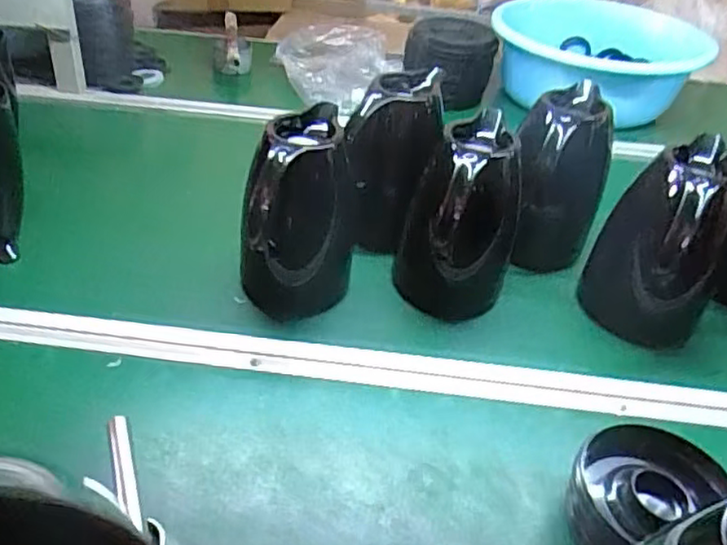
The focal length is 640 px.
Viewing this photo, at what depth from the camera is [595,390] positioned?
26.64 inches

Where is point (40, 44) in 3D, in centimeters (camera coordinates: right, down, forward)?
(-53.3, -37.7, 99.6)

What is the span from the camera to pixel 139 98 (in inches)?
40.80

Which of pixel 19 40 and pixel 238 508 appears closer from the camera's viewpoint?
pixel 238 508

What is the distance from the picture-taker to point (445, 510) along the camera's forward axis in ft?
1.83

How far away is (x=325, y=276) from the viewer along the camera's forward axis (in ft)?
2.50

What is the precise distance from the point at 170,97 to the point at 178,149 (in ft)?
0.45

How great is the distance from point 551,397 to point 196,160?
0.60m

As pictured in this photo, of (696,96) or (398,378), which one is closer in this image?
(398,378)

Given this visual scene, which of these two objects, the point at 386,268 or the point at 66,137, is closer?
the point at 386,268

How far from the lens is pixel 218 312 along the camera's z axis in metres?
0.69

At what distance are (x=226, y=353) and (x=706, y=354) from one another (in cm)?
52.4

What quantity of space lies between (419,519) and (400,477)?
3.9 centimetres

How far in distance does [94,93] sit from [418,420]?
0.79m

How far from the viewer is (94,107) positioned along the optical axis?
103.5 cm

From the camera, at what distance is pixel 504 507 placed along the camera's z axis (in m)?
0.56

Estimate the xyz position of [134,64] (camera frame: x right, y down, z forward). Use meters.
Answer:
(-0.418, -0.380, 1.122)

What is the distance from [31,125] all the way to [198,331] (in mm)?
552

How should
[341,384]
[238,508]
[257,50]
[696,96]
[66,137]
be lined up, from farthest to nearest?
[696,96] → [257,50] → [66,137] → [341,384] → [238,508]

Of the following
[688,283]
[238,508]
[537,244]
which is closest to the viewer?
[238,508]

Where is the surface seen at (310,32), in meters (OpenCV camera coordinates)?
(-0.104, -0.474, 1.241)

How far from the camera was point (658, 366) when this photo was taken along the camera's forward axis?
0.74m

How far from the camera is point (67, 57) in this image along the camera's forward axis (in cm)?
100.6
